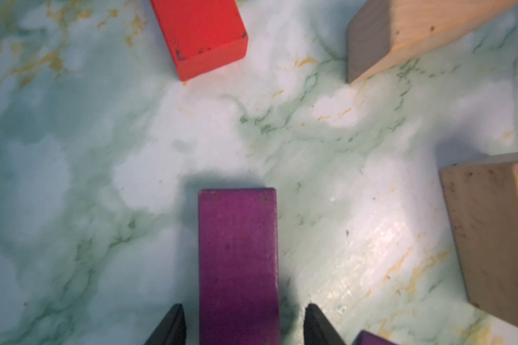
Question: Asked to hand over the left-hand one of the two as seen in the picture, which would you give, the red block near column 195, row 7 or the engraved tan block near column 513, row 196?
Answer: the red block

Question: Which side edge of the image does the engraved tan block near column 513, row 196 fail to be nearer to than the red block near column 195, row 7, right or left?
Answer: left

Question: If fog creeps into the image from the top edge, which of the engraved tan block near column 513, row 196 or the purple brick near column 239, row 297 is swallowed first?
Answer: the engraved tan block

